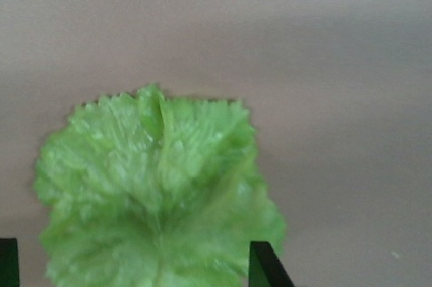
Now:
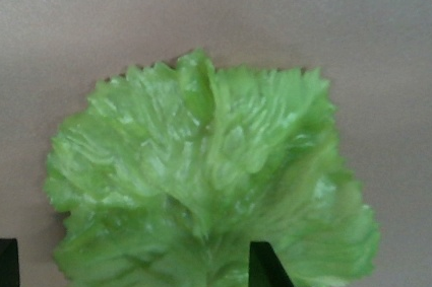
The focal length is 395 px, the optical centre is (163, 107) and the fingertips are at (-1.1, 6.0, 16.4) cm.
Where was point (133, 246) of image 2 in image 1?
[100, 233]
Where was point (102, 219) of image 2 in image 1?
[77, 212]
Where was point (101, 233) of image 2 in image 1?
[76, 222]
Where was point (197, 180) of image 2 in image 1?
[151, 182]
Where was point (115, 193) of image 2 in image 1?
[88, 191]
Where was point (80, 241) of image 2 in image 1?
[60, 229]
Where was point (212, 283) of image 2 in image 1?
[163, 265]
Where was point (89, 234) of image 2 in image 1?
[67, 223]
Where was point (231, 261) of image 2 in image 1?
[177, 247]
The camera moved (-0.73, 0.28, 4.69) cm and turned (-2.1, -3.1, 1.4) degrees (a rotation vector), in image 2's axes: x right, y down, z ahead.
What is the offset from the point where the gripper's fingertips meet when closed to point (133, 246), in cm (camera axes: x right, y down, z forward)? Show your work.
In image 1: (100, 233)
Lens distortion: small
Corrected for the turn = (100, 233) rotated by (2.1, 3.1, -1.4) degrees = (125, 218)
Shift in y = 218 - 246 = -28 px
Pixels from centre = 218 - 107 = 111 px
Depth = (focal length * move down - pixels from centre * move ahead) / shift = (395 * 0.28 - 111 * 4.69) / (-28) = (110.6 - 520.59) / (-28) = -409.99 / (-28) = 14.6 cm
Right of the camera = (x - centre x) * depth / focal length = (133 - 163) * 14.6 / 395 = -1.1 cm
Down from the camera = (y - centre y) * depth / focal length = (246 - 107) * 14.6 / 395 = 5.1 cm
Offset = (right, down, depth) - fingertips = (-1.1, 5.1, 14.6) - (-1.1, 6.0, 16.4) = (0.0, -0.9, -1.8) cm
Would closing now pinch that exact spot? yes
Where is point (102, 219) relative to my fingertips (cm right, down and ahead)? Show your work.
In image 1: (77, 212)
Lens distortion: small
Corrected for the turn = (77, 212) rotated by (2.1, 3.1, -1.4) degrees = (102, 197)
Shift in y = 197 - 219 = -22 px
Pixels from centre = 197 - 107 = 90 px
Depth = (focal length * move down - pixels from centre * move ahead) / shift = (395 * 0.28 - 90 * 4.69) / (-22) = (110.6 - 422.1) / (-22) = -311.5 / (-22) = 14.2 cm
Right of the camera = (x - centre x) * depth / focal length = (102 - 163) * 14.2 / 395 = -2.2 cm
Down from the camera = (y - centre y) * depth / focal length = (219 - 107) * 14.2 / 395 = 4.0 cm
Offset = (right, down, depth) - fingertips = (-2.2, 4.0, 14.2) - (-1.1, 6.0, 16.4) = (-1.1, -2.0, -2.2) cm
Would closing now pinch that exact spot? no
